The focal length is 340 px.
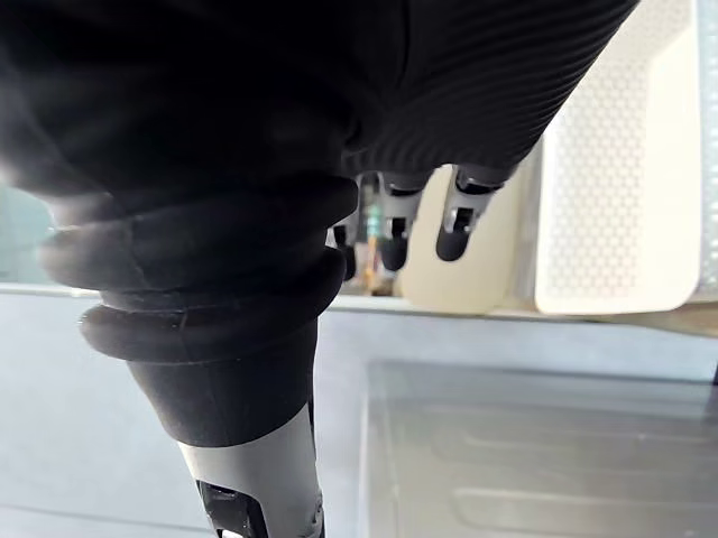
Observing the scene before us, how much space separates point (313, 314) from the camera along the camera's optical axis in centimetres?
6.6

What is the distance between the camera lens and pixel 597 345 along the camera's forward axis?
0.706 m

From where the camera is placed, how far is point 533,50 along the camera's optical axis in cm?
6.1

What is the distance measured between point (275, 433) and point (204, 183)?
0.054m

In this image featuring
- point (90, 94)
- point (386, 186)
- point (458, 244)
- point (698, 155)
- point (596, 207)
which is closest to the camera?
point (90, 94)

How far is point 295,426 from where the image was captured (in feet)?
0.257

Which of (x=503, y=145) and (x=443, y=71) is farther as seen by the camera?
(x=503, y=145)

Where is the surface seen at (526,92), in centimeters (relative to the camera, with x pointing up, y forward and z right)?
(4.0, 7.1, 3.7)

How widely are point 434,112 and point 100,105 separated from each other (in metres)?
0.061

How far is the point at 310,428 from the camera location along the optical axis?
8.7 centimetres

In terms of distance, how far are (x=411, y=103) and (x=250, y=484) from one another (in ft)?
0.292

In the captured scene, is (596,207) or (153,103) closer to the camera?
(153,103)

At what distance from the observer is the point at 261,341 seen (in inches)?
2.39

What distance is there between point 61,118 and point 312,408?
7.6 centimetres

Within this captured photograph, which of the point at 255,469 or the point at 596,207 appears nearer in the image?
the point at 255,469

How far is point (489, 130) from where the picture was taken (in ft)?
0.272

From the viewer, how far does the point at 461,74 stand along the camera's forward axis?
0.206 feet

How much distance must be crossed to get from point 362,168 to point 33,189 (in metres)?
0.073

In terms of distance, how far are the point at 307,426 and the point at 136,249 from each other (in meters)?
0.057

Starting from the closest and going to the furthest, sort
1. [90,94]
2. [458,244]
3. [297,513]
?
[90,94]
[297,513]
[458,244]

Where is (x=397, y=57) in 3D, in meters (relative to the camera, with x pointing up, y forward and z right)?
(0.037, 0.055, 0.008)

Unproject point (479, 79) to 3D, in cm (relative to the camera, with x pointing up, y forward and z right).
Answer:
(3.9, 6.5, 2.5)

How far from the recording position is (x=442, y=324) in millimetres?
797
